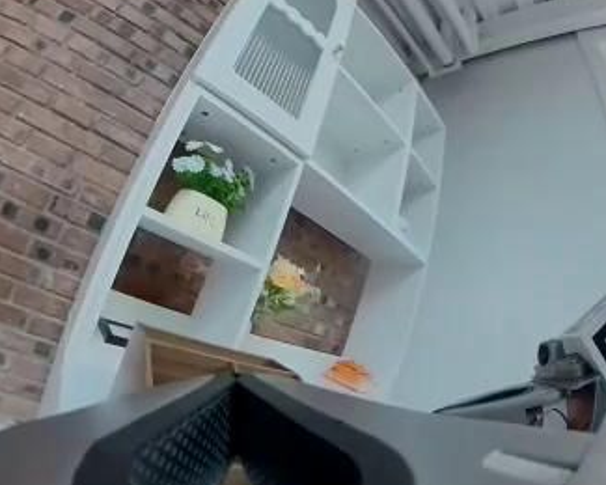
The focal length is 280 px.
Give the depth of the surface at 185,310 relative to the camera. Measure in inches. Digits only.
29.6

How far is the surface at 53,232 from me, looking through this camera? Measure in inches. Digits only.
19.7

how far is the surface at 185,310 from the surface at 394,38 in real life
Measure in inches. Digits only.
77.4

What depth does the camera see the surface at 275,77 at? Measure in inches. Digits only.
21.8

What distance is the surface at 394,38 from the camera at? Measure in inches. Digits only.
62.7

